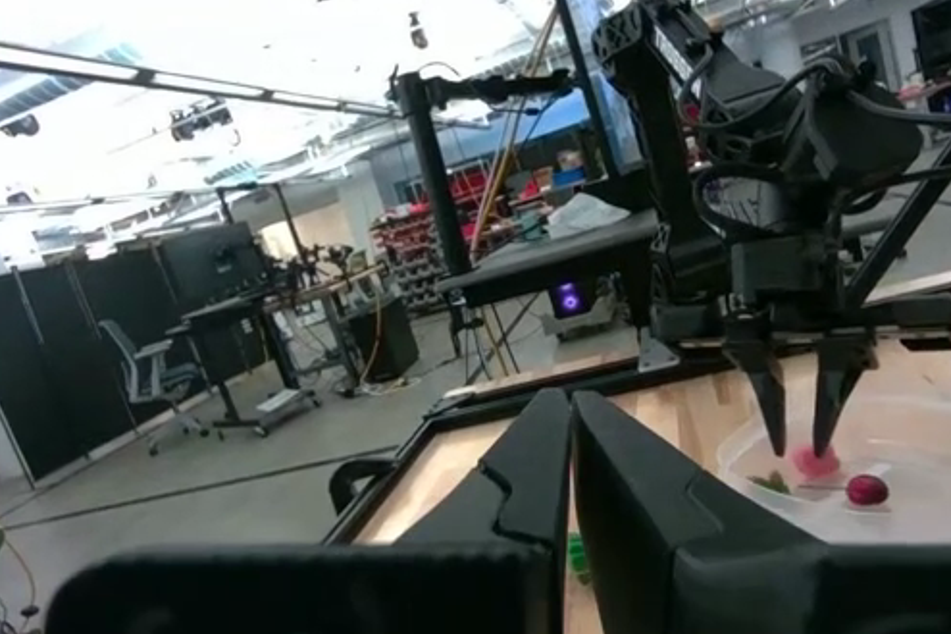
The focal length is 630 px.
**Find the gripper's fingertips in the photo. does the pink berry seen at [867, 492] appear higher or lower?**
The pink berry seen at [867, 492] is lower in the photo.

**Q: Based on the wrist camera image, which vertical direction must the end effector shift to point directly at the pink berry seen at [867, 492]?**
The answer is down.

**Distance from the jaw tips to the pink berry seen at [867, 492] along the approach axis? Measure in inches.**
I'd say 10.2 inches.

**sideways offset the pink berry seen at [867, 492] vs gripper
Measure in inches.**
9.2 inches right, roughly.

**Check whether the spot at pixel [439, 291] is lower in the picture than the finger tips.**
No.

